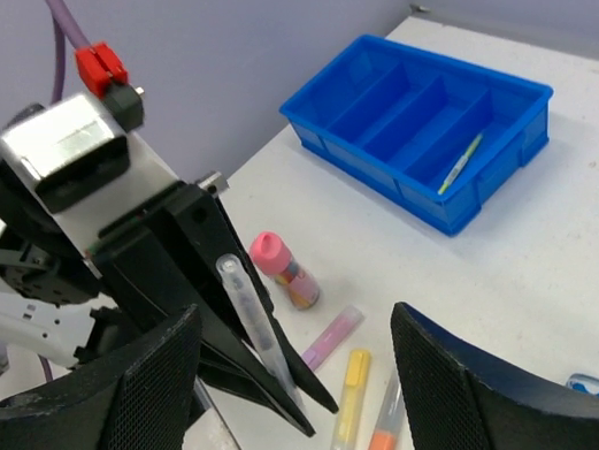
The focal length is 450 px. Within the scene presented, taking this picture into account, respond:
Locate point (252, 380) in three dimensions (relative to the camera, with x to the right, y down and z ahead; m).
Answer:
(-0.022, 0.072, 0.206)

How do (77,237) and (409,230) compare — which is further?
(409,230)

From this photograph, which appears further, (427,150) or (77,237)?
(427,150)

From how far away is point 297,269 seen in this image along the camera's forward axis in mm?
543

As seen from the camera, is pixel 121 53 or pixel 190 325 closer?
pixel 190 325

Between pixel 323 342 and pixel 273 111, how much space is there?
487 mm

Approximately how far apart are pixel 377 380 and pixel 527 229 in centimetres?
24.8

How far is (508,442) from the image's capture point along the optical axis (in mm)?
63

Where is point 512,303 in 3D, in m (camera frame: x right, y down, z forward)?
(0.231, 0.085, 0.484)

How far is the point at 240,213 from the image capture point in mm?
751

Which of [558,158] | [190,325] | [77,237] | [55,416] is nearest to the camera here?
[55,416]

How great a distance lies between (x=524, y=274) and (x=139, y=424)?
0.50 meters

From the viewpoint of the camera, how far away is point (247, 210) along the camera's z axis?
750 millimetres

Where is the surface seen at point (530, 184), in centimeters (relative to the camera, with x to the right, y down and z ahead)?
(28.7, -5.0, 56.0)

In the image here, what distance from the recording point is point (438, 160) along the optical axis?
0.60 m

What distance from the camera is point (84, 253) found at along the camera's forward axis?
8.26 inches

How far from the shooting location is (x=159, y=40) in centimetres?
68.8

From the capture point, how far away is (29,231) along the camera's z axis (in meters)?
0.28

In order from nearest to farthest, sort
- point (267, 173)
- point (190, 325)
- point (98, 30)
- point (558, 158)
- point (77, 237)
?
point (190, 325), point (77, 237), point (558, 158), point (98, 30), point (267, 173)

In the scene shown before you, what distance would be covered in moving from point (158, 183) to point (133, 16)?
0.54 metres

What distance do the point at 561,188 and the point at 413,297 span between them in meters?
0.22

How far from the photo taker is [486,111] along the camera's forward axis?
613mm

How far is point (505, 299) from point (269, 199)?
0.39m
